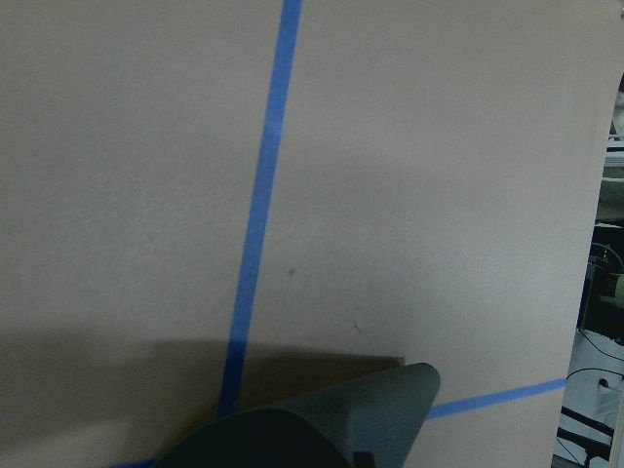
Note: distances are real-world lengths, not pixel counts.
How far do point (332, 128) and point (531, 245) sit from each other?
0.259m

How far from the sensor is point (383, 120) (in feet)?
0.880

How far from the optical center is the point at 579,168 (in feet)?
1.491

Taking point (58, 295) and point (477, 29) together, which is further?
point (477, 29)

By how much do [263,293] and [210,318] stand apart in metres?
0.030

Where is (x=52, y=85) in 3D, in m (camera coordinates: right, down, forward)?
(-0.093, -0.053, 0.161)

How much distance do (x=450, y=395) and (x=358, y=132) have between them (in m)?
0.224

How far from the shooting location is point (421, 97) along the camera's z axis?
0.943 ft

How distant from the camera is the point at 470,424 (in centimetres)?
37.7

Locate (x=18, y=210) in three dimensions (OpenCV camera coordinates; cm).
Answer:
(-10.4, -0.8, 15.9)

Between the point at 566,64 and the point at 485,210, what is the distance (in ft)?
0.587

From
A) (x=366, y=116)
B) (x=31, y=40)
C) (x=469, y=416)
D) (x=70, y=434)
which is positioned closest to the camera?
(x=31, y=40)

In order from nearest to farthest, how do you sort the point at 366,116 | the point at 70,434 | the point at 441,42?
the point at 70,434, the point at 366,116, the point at 441,42

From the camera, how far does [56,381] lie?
0.174 m

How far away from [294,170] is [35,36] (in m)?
0.121

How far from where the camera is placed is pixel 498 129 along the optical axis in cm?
35.0

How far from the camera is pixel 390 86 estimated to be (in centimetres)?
26.9

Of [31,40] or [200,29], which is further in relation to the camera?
[200,29]

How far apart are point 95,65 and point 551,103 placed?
0.379m

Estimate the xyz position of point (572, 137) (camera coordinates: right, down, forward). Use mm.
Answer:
(253, -92, 437)

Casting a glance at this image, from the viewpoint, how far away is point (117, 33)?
0.172 metres

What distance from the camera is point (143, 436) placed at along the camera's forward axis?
0.651 feet

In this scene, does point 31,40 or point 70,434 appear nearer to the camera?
point 31,40
